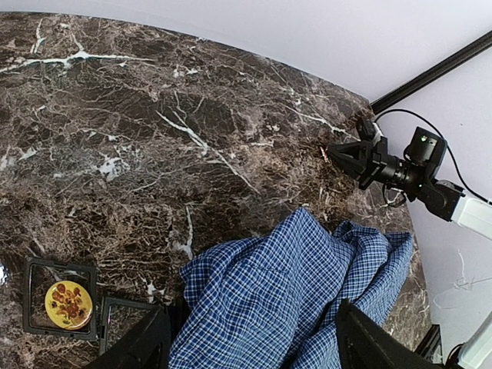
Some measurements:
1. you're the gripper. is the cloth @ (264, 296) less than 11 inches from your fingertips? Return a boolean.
True
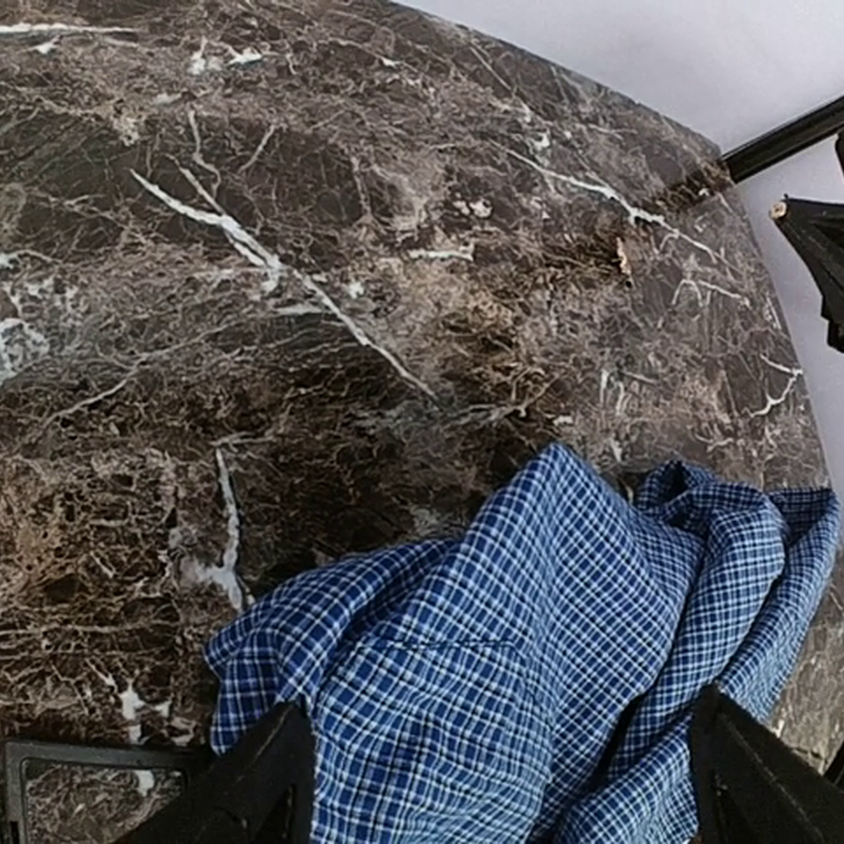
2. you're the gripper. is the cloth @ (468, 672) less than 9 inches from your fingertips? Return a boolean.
True
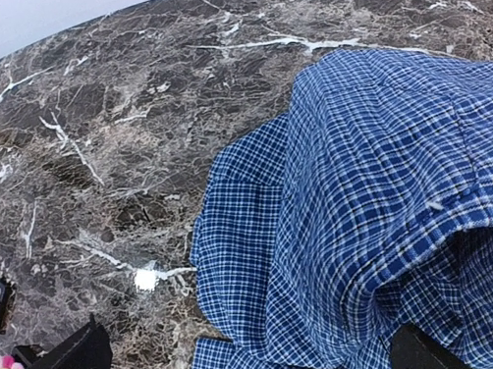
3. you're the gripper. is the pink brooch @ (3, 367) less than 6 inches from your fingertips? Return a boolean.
False
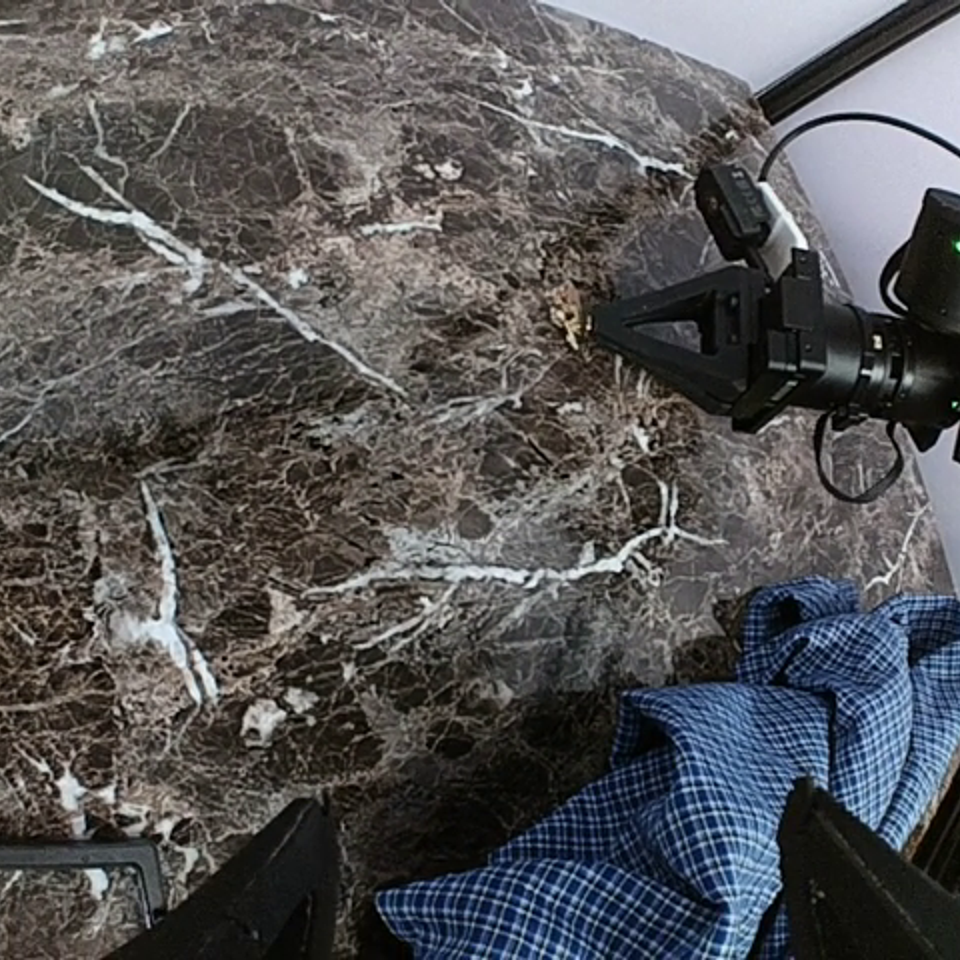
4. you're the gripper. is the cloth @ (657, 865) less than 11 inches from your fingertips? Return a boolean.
True
